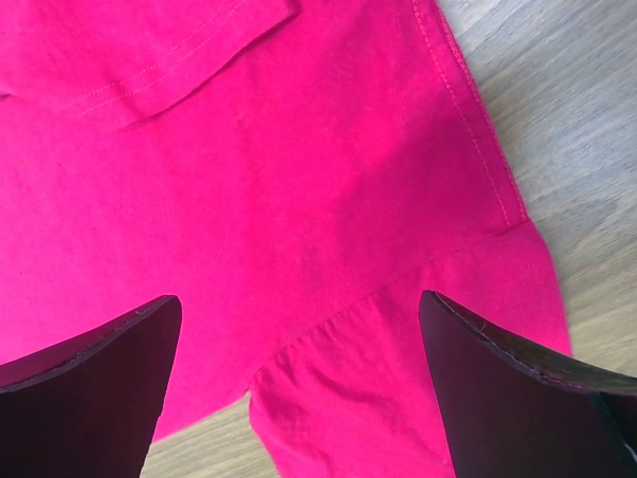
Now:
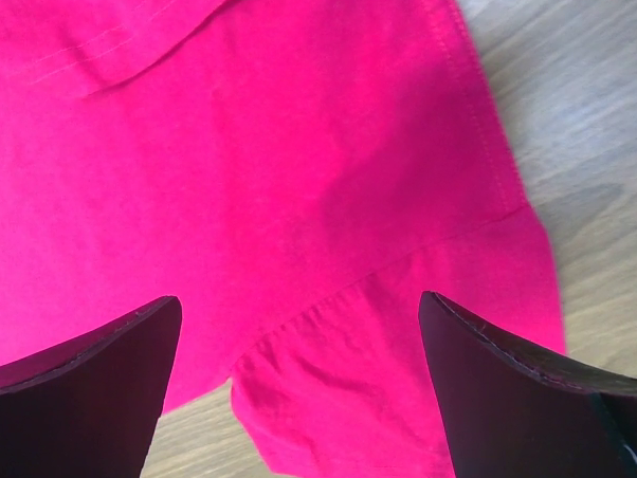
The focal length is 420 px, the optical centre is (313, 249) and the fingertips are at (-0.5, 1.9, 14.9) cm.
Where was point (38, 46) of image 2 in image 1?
[85, 83]
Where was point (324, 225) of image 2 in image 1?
[338, 241]
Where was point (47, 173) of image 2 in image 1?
[85, 197]
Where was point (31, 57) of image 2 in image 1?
[78, 94]
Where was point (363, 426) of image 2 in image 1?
[377, 440]
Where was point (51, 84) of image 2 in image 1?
[94, 116]
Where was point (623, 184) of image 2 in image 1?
[617, 199]
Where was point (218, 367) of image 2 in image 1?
[237, 380]
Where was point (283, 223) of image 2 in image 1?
[300, 240]
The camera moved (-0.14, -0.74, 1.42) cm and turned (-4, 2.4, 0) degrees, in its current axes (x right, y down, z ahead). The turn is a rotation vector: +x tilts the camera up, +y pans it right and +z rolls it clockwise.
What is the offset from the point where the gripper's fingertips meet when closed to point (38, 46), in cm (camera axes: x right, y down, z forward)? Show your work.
In image 1: (85, 83)
Lens distortion: small
Corrected for the turn = (85, 83) rotated by (4, -2.4, 0) degrees = (54, 43)
Parallax in x = 54 - 38 = 16 px
Pixels from centre = 54 - 313 = -259 px
Depth = (focal length * move right - pixels from centre * move ahead) / parallax = (420 * (-0.14) - (-259) * 1.42) / 16 = (-58.8 - (-367.78)) / 16 = 308.98 / 16 = 19.3 cm
Right of the camera ≈ -12.8 cm
Down from the camera ≈ -9.5 cm
Offset = (right, down, depth) - fingertips = (-12.8, -9.5, 19.3) - (-0.5, 1.9, 14.9) = (-12.3, -11.4, 4.4) cm
Between the fingers? no
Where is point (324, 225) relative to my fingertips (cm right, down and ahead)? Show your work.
In image 1: (338, 241)
Lens distortion: small
Corrected for the turn = (338, 241) rotated by (4, -2.4, 0) degrees = (320, 212)
Parallax in y = 212 - 225 = -13 px
Pixels from centre = 212 - 249 = -37 px
Depth = (focal length * move down - pixels from centre * move ahead) / parallax = (420 * (-0.74) - (-37) * 1.42) / (-13) = (-310.8 - (-52.54)) / (-13) = -258.26 / (-13) = 19.9 cm
Right of the camera = (x - centre x) * depth / focal length = (324 - 313) * 19.9 / 420 = 0.5 cm
Down from the camera = (y - centre y) * depth / focal length = (225 - 249) * 19.9 / 420 = -1.1 cm
Offset = (right, down, depth) - fingertips = (0.5, -1.1, 19.9) - (-0.5, 1.9, 14.9) = (1.0, -3.0, 5.0) cm
Between the fingers? no
